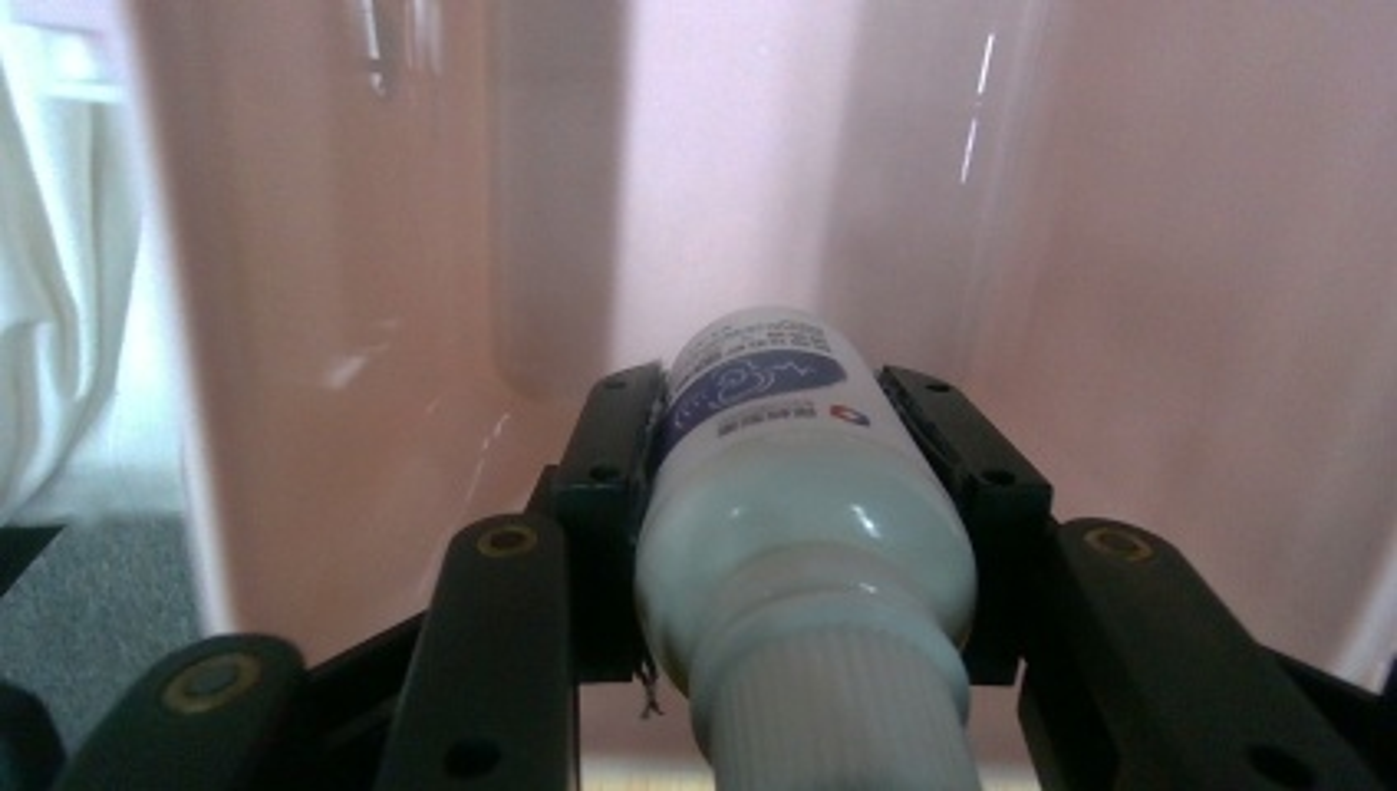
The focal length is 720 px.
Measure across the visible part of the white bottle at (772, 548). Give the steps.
Actual size: about 3.3 cm
Endpoints: (640, 551), (966, 546)
Size in the image = sqrt((966 - 640)^2 + (551 - 546)^2) = 326 px
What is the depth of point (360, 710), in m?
0.066
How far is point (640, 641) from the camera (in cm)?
8.0
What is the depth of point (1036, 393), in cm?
22.3
